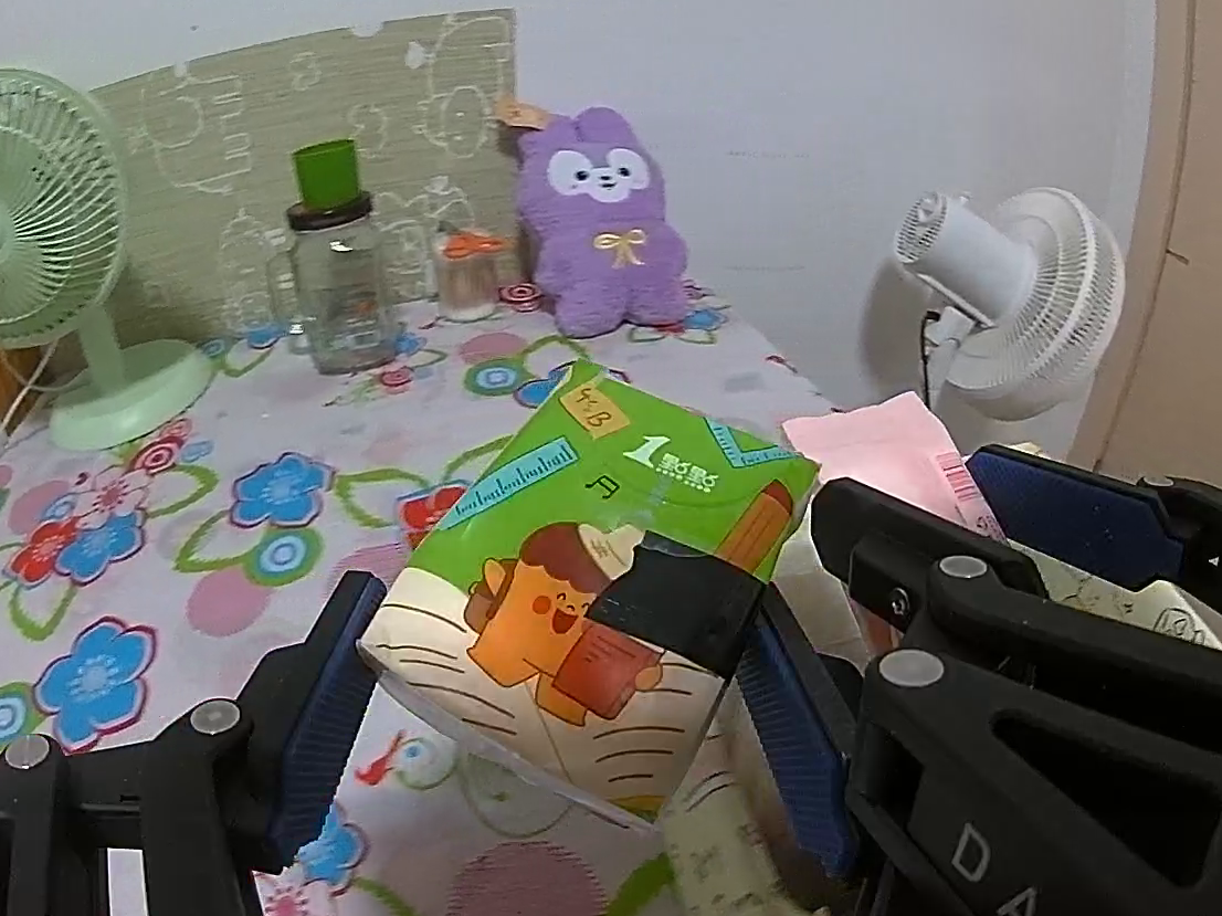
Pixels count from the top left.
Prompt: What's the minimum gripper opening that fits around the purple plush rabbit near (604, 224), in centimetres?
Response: 12.7 cm

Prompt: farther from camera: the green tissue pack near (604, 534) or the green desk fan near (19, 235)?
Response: The green desk fan

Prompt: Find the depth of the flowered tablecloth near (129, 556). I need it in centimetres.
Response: 37.3 cm

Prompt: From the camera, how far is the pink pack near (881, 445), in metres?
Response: 0.143 m

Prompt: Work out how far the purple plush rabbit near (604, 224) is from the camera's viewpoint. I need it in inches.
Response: 22.3 in

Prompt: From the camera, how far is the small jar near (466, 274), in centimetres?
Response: 60.3 cm

